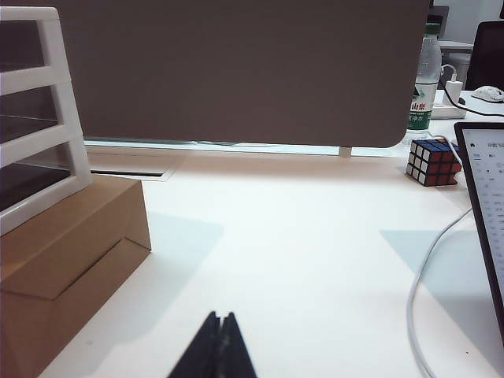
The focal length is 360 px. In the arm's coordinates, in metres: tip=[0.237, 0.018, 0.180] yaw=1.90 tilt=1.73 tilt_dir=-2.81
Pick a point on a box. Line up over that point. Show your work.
Box: pixel (64, 260)
Spot straight below the gripper: below the picture
Offset right in the picture ≈ -0.143 m
Offset up in the picture ≈ 0.160 m
Picture right, in the arm's axes = (cos(yaw), sin(yaw)) = (cos(1.90), sin(1.90)) = (-0.323, 0.946)
Picture up, in the arm's axes = (-sin(yaw), cos(yaw)) = (-0.946, -0.323)
Move = offset right × picture right + offset up × picture up = -0.143 × (-0.323, 0.946) + 0.160 × (-0.946, -0.323) = (-0.105, -0.187) m
Target = tip + move = (0.237, 0.018) + (-0.105, -0.187) = (0.132, -0.169) m
Distance to move = √((-0.105)² + (-0.187)²) = 0.214 m
Already lined up (within 0.02 m)? 0.214 ≥ 0.02, so no
